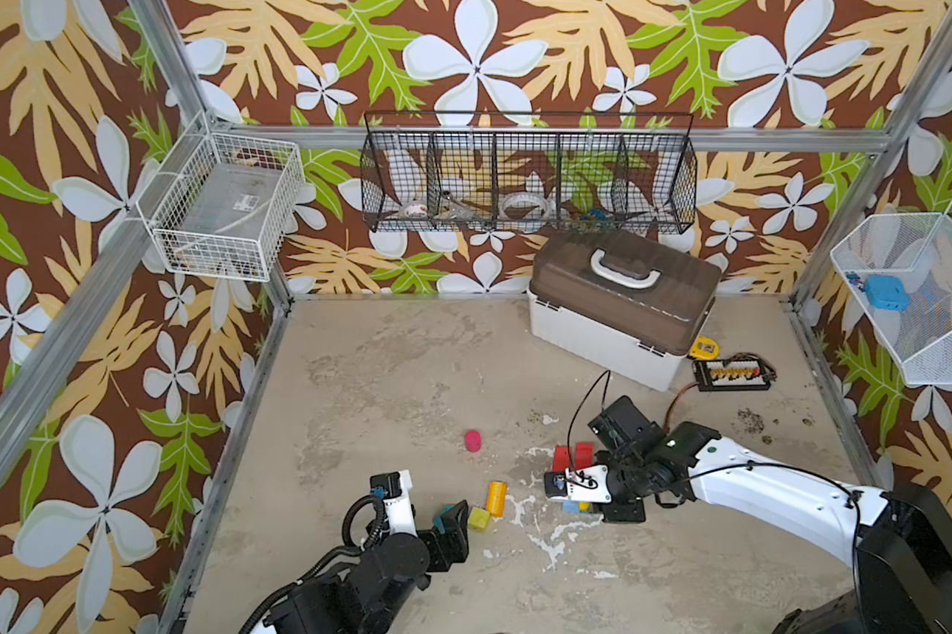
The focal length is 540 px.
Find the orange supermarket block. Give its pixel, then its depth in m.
(498, 492), 0.926 m
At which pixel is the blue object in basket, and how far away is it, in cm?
(886, 292), 87.2 cm
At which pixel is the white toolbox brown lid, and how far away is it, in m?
(623, 299), 0.959 m
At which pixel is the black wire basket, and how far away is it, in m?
(434, 172), 0.990 m
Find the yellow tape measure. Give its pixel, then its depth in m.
(703, 349), 1.112 m
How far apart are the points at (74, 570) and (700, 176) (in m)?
1.141
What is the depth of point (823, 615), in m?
0.585
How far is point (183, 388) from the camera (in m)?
0.897
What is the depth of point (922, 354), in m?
0.707
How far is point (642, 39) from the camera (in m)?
0.834
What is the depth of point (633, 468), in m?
0.696
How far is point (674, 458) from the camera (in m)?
0.607
